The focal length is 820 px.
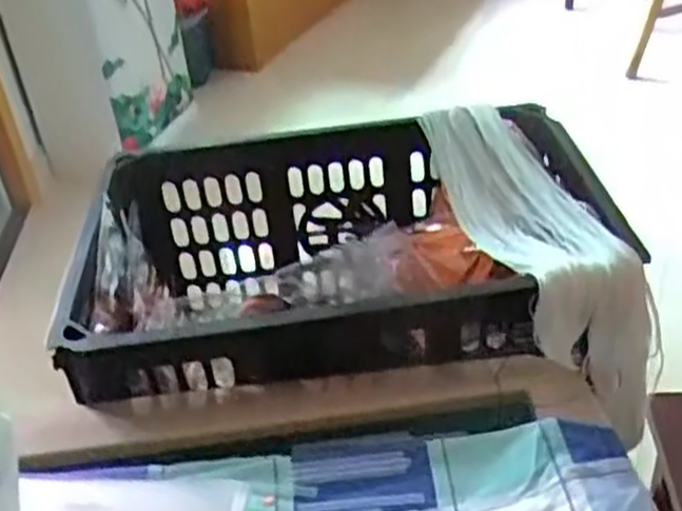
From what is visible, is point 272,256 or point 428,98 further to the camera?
point 428,98

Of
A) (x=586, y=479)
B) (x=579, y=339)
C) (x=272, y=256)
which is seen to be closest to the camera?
(x=586, y=479)

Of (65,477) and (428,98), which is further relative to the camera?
(428,98)

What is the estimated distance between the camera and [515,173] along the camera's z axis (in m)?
0.763

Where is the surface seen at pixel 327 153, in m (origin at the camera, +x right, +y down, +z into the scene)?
(-0.014, -0.106, 0.847)

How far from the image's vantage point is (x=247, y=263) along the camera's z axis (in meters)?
0.920

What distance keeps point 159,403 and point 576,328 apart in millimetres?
320

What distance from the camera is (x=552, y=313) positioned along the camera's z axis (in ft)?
2.033

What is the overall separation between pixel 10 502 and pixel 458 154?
0.524 meters

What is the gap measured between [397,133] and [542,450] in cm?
42.1

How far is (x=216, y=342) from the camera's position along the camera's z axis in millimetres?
609

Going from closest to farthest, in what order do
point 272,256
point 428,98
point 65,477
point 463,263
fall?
point 65,477 → point 463,263 → point 272,256 → point 428,98

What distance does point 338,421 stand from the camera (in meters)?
0.573

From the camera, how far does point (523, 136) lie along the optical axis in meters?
0.775

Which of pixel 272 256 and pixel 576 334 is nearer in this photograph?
pixel 576 334

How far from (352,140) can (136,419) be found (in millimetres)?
368

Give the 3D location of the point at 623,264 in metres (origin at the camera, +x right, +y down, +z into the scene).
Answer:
(0.205, 0.007, 0.588)

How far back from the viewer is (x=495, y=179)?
0.792m

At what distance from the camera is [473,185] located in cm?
79.4

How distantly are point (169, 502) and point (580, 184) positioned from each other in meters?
0.483

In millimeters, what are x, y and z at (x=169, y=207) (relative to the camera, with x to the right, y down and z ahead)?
(-181, -51, 876)

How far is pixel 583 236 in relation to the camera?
653 millimetres

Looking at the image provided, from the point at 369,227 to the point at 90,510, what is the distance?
454 millimetres
